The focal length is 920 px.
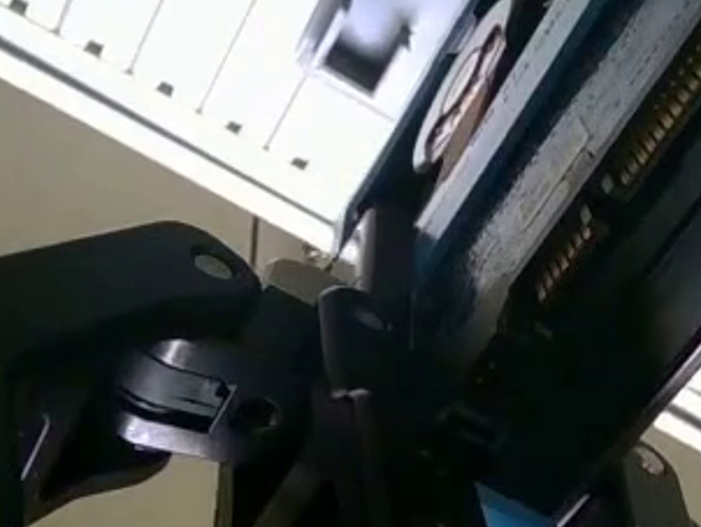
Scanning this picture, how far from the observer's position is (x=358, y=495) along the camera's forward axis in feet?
0.282

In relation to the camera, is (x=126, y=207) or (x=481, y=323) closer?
(x=481, y=323)

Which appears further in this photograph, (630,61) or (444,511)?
(630,61)

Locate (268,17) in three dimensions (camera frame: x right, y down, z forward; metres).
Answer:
(-0.041, -0.125, 0.487)

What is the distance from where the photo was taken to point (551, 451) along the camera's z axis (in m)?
0.116

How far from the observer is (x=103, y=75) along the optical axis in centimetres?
50.5

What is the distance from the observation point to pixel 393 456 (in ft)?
0.301

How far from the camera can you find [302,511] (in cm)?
9.6

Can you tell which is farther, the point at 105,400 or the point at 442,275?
the point at 442,275

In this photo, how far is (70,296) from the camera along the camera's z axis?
3.81 inches

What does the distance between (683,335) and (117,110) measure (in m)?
0.447

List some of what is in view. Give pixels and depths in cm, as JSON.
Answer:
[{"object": "disk", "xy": [618, 96], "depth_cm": 11.2}]

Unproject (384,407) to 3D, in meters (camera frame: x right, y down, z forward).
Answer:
(0.004, 0.016, 0.101)

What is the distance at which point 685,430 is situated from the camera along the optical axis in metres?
0.583

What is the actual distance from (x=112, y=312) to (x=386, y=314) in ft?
0.139

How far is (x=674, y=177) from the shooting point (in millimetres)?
105

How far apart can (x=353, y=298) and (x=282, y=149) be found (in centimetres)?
40.1

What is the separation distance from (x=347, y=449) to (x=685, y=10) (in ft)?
0.207
